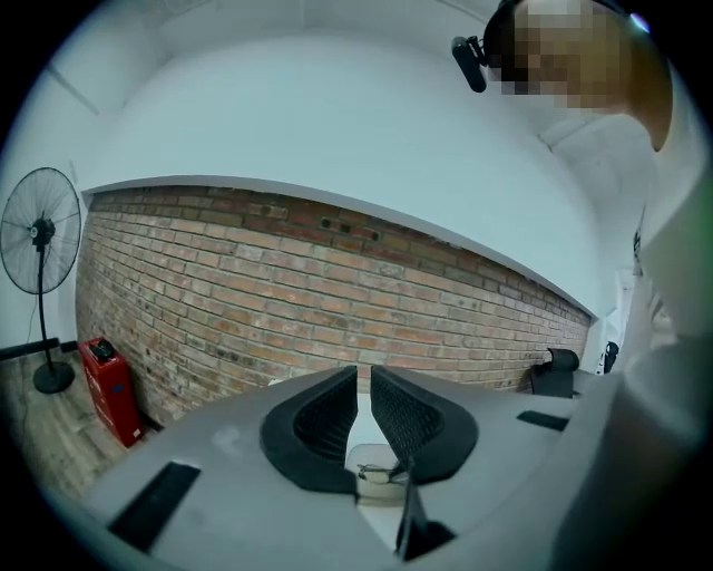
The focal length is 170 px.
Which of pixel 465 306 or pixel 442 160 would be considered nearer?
pixel 442 160

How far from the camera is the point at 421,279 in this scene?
652mm

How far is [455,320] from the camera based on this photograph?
67.2cm

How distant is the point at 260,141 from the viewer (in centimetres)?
43.0

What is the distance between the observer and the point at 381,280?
2.061ft

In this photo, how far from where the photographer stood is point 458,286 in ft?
2.22

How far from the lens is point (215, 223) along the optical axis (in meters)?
0.53

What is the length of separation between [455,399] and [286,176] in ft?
1.99

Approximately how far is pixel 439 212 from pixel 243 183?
2.261 feet

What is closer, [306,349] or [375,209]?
[375,209]

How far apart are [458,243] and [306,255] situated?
59.2 centimetres

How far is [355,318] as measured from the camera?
2.007 ft

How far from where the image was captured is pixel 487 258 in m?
0.71

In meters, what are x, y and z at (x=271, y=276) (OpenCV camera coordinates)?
(-0.317, -0.030, 0.570)

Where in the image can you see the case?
[372, 457]

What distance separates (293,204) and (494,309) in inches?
40.57

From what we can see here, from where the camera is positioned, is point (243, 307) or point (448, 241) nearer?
point (243, 307)

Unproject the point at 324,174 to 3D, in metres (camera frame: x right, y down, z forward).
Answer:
(-0.106, -0.343, 0.465)
